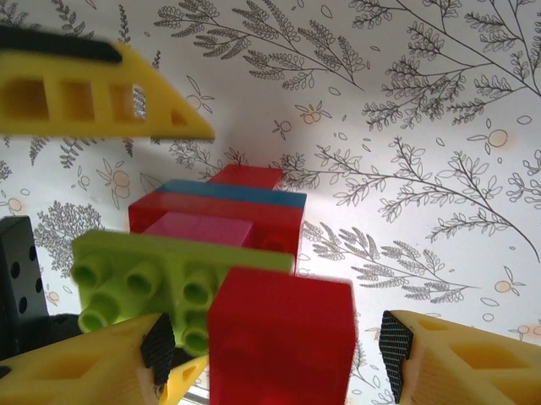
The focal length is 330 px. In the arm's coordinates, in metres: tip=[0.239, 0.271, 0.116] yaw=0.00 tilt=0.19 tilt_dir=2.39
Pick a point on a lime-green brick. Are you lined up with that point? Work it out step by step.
Lime-green brick: at (128, 276)
Spot straight below the gripper: (277, 327)
Error right in the picture ≈ -0.041 m
Error up in the picture ≈ 0.016 m
Picture right, in the arm's axes = (cos(yaw), sin(yaw)) = (cos(0.00), sin(0.00)) = (1.000, 0.000)
Picture up, in the arm's axes = (-sin(yaw), cos(yaw)) = (0.000, 1.000)
Move = error right × picture right + error up × picture up = -0.041 × (1.000, 0.000) + 0.016 × (0.000, 1.000) = (-0.041, 0.016) m
New position = tip + move = (0.239, 0.271) + (-0.041, 0.016) = (0.198, 0.287) m
Distance to move = √((-0.041)² + 0.016²) = 0.044 m
Lined up (within 0.02 m)? 0.044 ≥ 0.02, so no
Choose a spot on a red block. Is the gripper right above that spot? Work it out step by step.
Red block: at (282, 339)
Spot straight below the gripper: (277, 327)
Error right in the picture ≈ 0.003 m
Error up in the picture ≈ 0.010 m, ignoring height (the point only appears below the landing spot because of the viewpoint)
Picture right, in the arm's axes = (cos(yaw), sin(yaw)) = (cos(0.00), sin(0.00)) = (1.000, 0.000)
Picture up, in the arm's axes = (-sin(yaw), cos(yaw)) = (0.000, 1.000)
Move = error right × picture right + error up × picture up = 0.003 × (1.000, 0.000) + 0.010 × (0.000, 1.000) = (0.003, 0.010) m
New position = tip + move = (0.239, 0.271) + (0.003, 0.010) = (0.242, 0.281) m
Distance to move = √(0.003² + 0.010²) = 0.010 m
Lined up (within 0.02 m)? 0.010 < 0.02, so yes
